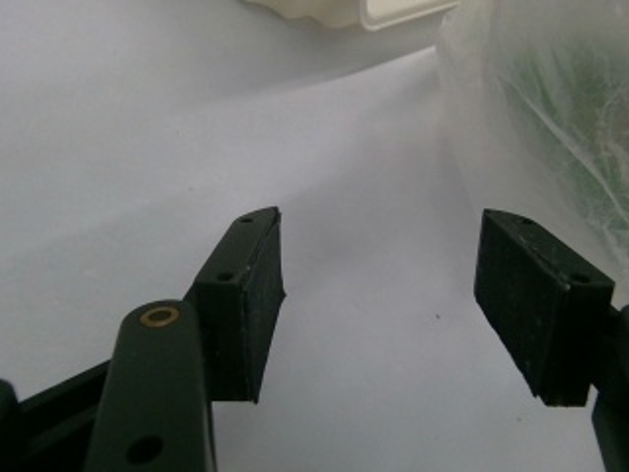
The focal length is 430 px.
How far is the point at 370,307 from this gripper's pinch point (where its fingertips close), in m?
0.055

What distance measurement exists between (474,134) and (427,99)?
1.18 inches

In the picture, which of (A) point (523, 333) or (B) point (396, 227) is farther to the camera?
(B) point (396, 227)

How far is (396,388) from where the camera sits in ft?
0.495

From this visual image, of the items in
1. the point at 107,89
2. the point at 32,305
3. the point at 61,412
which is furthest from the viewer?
the point at 107,89

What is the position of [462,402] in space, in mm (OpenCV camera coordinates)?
(56, 62, 156)

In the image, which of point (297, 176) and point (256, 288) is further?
point (297, 176)

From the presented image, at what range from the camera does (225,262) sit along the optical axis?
82mm

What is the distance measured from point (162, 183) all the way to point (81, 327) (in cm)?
5.3

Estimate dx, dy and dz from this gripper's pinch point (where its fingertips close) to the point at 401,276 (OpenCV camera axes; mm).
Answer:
(19, 14, 58)

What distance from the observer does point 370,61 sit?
20.7cm

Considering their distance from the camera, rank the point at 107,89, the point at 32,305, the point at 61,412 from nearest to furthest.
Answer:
1. the point at 61,412
2. the point at 32,305
3. the point at 107,89

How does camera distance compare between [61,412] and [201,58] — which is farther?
[201,58]

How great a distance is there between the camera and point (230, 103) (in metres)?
0.173

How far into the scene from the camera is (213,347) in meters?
0.077

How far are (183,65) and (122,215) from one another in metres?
0.068

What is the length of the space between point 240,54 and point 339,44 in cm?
5.0

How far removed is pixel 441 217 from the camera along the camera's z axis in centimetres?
18.6

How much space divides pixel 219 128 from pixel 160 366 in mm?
122

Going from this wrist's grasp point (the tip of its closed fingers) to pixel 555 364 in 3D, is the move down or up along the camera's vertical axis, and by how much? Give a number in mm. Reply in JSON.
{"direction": "down", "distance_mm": 22}

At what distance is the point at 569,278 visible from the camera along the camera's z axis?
0.240ft

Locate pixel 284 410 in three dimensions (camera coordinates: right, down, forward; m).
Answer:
(-0.010, 0.055, 0.136)

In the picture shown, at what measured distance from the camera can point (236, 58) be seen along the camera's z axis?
0.597ft

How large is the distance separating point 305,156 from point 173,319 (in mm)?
115

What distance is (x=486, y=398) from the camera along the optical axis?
6.30 inches

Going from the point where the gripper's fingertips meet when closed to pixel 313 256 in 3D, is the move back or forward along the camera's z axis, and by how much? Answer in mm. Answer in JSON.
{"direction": "forward", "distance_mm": 49}

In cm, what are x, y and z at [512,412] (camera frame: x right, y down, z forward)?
(7.7, 6.8, 16.1)
